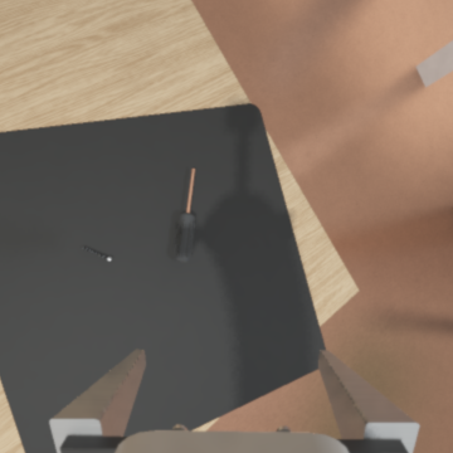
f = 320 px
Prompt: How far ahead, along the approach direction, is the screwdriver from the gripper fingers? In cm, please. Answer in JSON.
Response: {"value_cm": 23.3}

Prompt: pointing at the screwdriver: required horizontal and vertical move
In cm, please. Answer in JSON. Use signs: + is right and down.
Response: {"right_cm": -5.5, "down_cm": -1.4}

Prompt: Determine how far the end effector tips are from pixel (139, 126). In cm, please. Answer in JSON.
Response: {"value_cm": 33.2}

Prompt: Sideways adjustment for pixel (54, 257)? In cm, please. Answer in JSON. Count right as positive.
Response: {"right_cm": -19.5}

